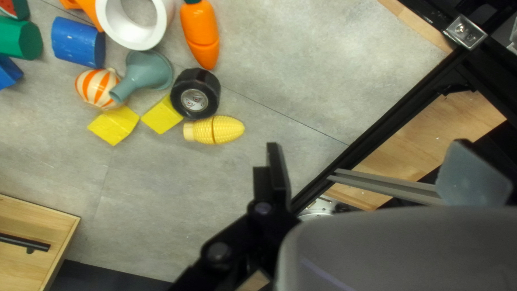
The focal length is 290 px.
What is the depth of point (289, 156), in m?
0.44
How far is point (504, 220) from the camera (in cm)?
7.8
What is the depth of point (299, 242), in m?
0.07
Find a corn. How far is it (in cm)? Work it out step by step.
Location: (213, 130)
Endpoints: (183, 129), (244, 129)
Size in pixels = 244 - 183 = 61 px
True size ~ 7.9 cm
Depth = focal length * true size / size in pixels = 290 * 7.9 / 61 = 37.6 cm
